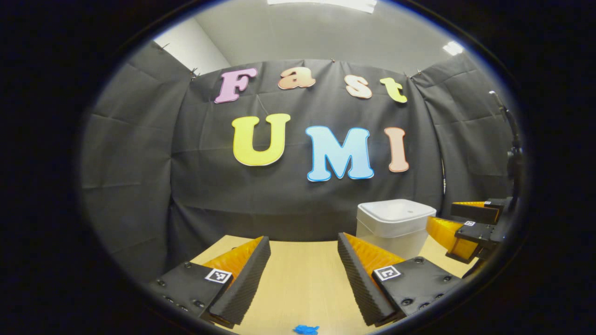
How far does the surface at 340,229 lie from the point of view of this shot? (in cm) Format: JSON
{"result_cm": 78.1}
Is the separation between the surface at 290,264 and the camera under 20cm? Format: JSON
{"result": false}
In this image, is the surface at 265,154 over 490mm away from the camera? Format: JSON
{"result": true}
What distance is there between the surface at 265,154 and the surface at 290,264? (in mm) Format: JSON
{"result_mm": 639}
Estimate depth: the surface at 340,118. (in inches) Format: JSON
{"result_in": 32.6}
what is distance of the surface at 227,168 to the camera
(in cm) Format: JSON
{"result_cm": 78.9}
